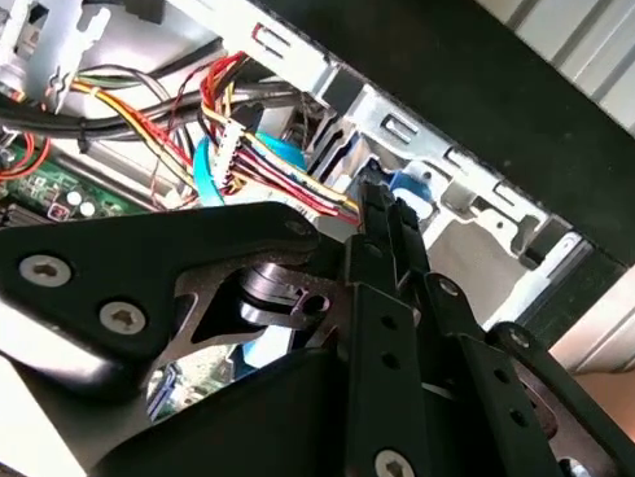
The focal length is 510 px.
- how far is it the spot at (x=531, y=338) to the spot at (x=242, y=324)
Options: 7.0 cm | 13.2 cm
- 7.0 cm
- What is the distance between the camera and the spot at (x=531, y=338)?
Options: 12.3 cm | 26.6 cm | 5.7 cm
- 12.3 cm
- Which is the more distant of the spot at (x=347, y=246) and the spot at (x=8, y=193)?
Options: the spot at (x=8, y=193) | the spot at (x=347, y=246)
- the spot at (x=8, y=193)
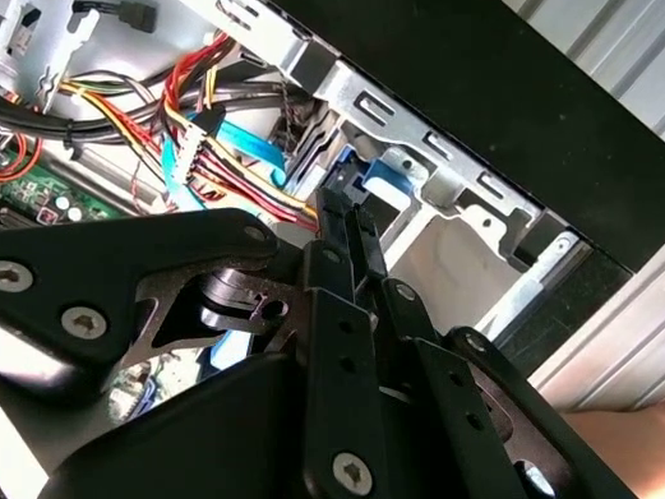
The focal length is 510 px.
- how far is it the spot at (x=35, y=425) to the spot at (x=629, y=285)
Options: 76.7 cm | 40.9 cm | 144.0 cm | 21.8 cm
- 40.9 cm
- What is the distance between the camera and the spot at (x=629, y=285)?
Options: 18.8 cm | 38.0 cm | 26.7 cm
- 38.0 cm
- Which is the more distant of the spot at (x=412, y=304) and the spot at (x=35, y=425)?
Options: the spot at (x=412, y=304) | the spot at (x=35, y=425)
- the spot at (x=412, y=304)
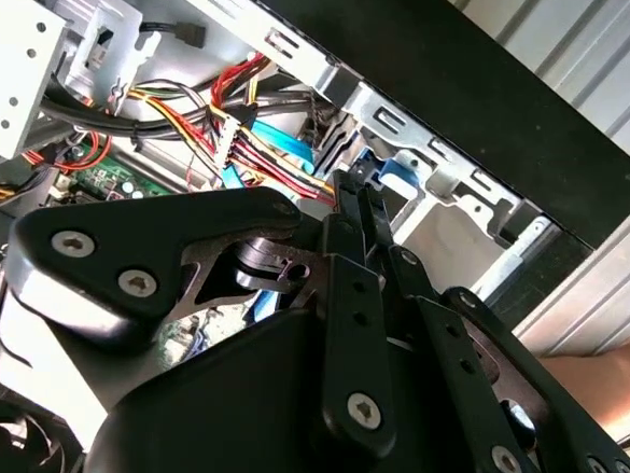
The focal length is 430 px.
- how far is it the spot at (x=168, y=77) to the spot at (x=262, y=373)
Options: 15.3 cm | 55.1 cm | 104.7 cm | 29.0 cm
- 29.0 cm
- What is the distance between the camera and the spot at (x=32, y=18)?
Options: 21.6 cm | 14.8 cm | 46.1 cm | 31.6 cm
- 14.8 cm
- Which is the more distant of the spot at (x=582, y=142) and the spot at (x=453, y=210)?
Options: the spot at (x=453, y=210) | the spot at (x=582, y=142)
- the spot at (x=453, y=210)
